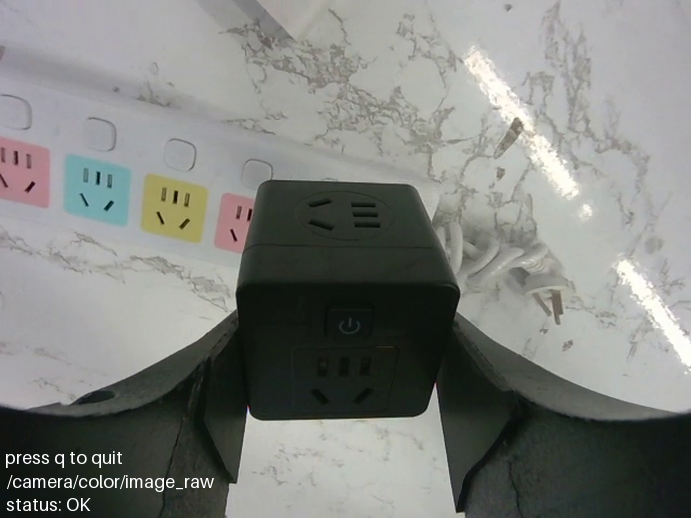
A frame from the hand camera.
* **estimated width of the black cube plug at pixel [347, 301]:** 0.057 m
